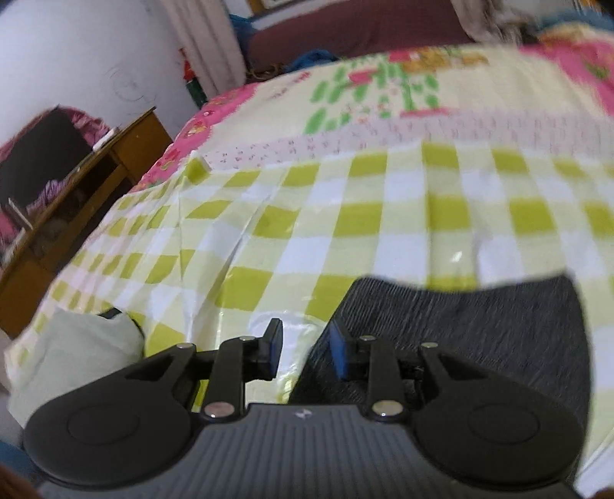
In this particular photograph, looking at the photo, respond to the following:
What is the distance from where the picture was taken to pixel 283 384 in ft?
0.740

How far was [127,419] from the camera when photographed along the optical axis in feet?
0.138

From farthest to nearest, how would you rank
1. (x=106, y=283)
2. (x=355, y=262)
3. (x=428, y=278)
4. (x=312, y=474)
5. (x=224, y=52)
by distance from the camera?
(x=224, y=52)
(x=106, y=283)
(x=355, y=262)
(x=428, y=278)
(x=312, y=474)

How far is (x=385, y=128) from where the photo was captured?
1.468 feet

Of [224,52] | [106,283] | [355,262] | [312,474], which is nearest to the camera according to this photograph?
[312,474]

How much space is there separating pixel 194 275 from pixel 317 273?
14.0 cm

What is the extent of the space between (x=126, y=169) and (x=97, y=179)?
0.180 metres

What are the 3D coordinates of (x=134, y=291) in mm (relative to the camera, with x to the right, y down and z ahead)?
(-270, 56, 402)

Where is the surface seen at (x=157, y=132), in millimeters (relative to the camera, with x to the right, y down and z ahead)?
(-779, -671, 1294)

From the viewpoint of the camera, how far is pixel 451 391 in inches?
2.29

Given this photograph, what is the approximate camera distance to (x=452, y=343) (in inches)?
6.42

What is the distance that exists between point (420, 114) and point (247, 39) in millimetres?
1978

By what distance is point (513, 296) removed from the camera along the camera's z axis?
159 mm

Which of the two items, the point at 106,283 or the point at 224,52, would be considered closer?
the point at 106,283

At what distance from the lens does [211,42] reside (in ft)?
5.369

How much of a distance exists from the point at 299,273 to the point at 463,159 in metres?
0.272

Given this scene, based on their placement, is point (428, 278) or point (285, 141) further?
point (285, 141)

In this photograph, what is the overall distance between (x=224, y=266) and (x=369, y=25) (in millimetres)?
1927

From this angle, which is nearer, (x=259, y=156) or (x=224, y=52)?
(x=259, y=156)

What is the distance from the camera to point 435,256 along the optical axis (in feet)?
0.860

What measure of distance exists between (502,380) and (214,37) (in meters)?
2.407

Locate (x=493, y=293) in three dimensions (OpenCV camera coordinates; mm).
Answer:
(135, 26, 168)

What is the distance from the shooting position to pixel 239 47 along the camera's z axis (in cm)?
168.6
